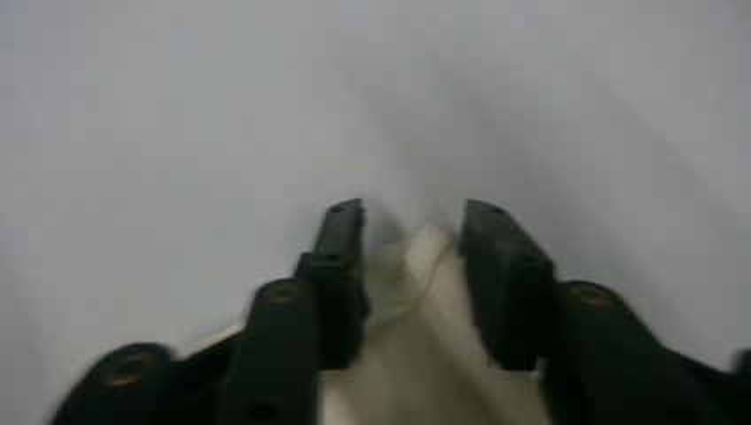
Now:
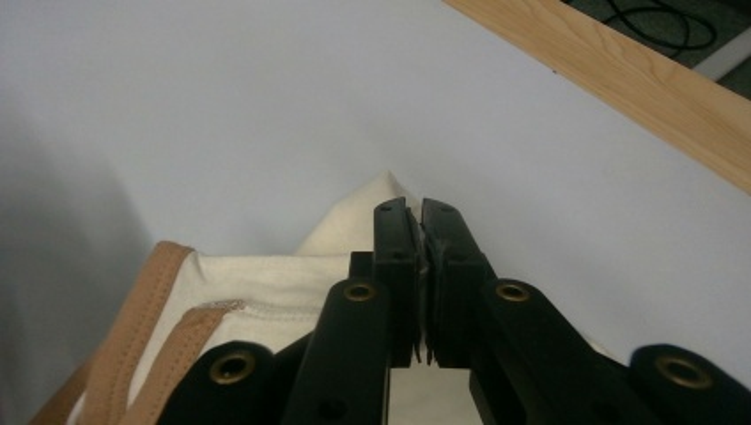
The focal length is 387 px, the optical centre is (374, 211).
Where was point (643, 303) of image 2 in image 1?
out of view
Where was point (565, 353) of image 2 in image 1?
on the gripper
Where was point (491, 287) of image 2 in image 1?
on the gripper
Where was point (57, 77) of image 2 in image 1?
out of view
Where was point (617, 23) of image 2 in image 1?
out of view
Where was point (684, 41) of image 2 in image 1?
out of view
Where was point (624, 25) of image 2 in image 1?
out of view
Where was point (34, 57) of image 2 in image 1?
out of view
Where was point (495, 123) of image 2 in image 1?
out of view
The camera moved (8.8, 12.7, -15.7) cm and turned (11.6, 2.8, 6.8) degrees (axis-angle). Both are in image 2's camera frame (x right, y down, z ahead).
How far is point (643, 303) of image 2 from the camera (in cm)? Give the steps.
Same point in image 1: out of view, so can't triangulate
Depth by eye ≈ 17.3 cm
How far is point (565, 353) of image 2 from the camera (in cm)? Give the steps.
Same point in image 1: it moves with the camera, so can't triangulate
Depth by eye ≈ 5.8 cm
